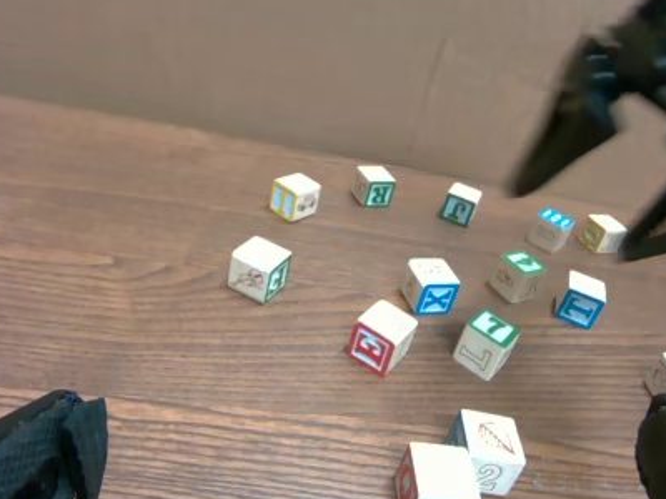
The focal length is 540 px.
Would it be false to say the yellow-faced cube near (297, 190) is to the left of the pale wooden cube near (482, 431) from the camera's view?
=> no
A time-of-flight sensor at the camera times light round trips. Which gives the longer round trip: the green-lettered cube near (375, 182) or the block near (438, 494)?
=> the green-lettered cube
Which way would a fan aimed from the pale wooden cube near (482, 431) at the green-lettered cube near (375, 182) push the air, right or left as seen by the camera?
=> left
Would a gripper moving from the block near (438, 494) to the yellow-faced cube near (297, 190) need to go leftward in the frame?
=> yes
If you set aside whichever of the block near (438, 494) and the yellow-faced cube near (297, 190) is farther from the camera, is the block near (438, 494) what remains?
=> yes
